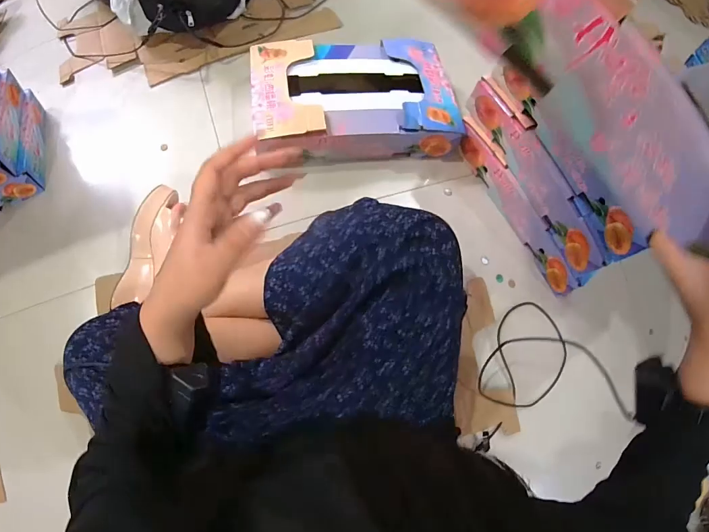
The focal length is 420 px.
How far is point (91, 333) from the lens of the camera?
475 millimetres

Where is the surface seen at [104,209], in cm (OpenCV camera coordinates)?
(-50.4, -11.7, 72.4)

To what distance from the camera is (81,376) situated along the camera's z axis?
45.1 cm

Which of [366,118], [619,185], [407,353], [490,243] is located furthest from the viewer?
[490,243]

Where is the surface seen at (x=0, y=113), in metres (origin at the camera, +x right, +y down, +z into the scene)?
(-0.680, -0.306, 0.543)

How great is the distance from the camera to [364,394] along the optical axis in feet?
1.685

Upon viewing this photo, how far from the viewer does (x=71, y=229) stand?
0.689 m

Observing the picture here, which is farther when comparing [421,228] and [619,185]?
[421,228]

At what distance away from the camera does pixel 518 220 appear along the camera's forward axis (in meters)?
0.788

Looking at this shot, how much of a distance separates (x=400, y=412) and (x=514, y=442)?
1.081ft

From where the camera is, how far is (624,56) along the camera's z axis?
19.5 centimetres

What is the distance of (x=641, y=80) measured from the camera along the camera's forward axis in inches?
7.84

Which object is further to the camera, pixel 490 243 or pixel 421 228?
pixel 490 243

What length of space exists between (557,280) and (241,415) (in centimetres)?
63.3

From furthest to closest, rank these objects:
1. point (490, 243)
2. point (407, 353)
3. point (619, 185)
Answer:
point (490, 243)
point (407, 353)
point (619, 185)

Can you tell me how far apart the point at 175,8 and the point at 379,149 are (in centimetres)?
54.1

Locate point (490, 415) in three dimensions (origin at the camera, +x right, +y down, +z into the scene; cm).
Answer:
(25.6, 27.3, 70.3)

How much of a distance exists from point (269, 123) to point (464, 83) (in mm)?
494

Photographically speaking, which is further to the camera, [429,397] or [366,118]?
[366,118]

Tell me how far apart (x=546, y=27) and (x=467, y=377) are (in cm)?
61.1

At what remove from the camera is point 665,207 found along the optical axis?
24.1 centimetres

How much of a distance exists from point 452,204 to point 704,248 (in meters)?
0.594

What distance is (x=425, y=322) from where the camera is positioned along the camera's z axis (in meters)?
0.521
